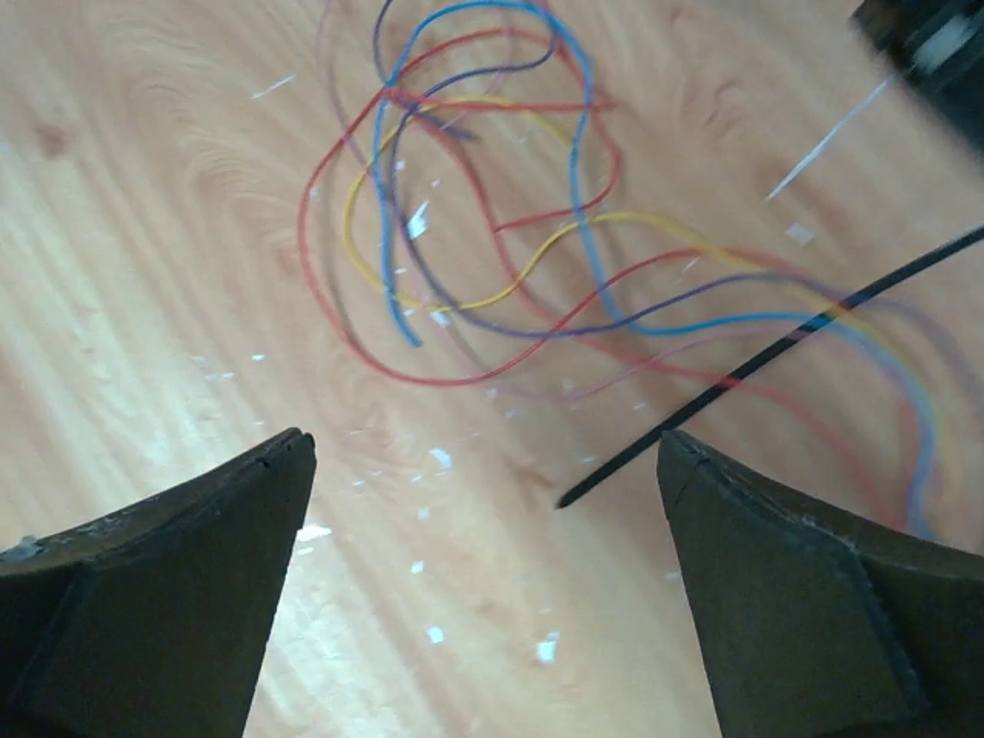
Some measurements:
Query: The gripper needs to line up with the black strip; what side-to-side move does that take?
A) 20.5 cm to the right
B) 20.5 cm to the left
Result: A
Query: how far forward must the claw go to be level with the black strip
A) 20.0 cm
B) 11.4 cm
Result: B
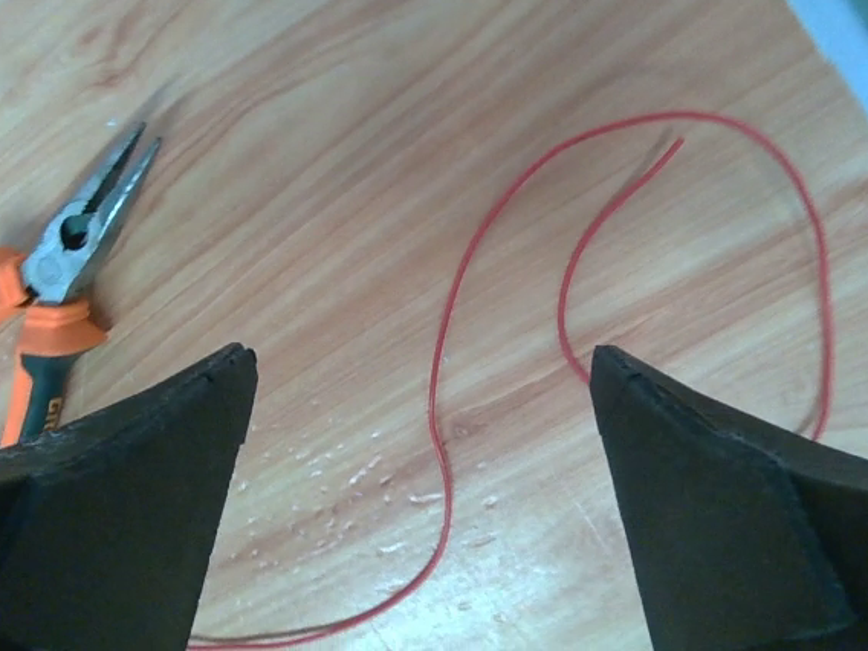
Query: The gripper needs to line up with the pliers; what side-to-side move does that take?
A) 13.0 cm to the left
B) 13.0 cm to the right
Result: A
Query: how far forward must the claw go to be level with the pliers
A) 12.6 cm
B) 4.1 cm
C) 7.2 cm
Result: B
